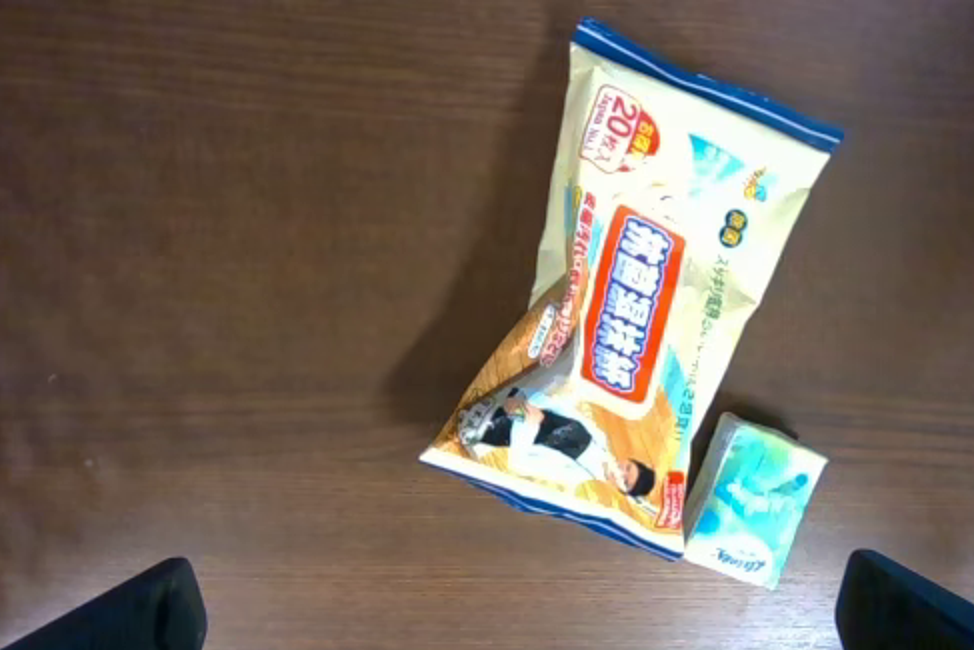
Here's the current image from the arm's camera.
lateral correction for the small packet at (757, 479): Right
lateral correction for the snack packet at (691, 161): Right
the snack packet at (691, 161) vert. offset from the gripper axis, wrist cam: 2.3 cm up
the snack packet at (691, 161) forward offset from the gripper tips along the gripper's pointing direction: 23.9 cm
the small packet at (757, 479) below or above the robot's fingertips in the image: Above
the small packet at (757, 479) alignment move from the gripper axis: 11.3 cm right, then 11.8 cm down
